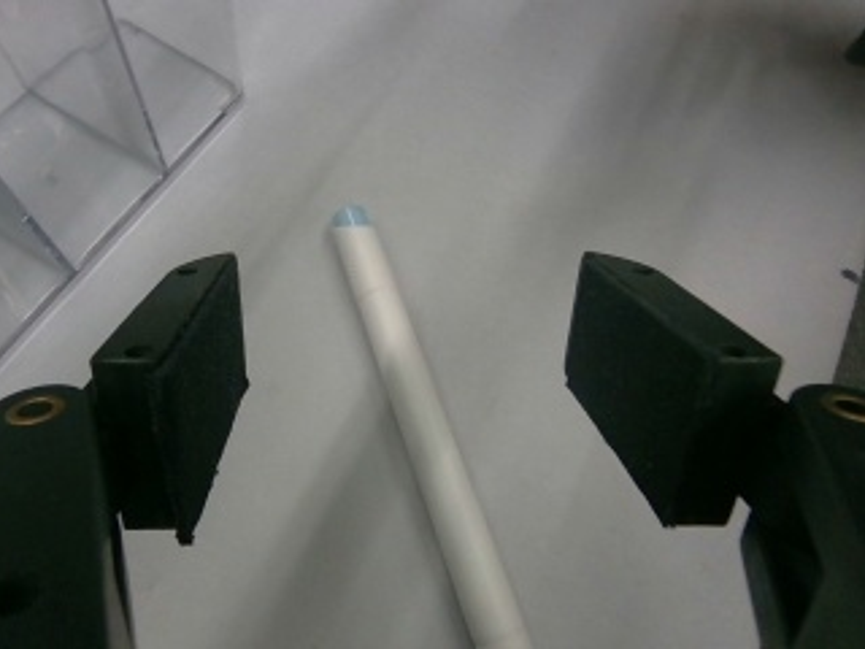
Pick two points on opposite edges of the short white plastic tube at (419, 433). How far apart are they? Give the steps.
Real size ≈ 1.1 cm
Endpoints: (405, 439), (446, 425)
Size in pixels = √((446 - 405)² + (439 - 425)²) = 43 px
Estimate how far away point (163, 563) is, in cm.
14.5
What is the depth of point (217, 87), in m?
0.18
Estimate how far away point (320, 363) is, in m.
0.17
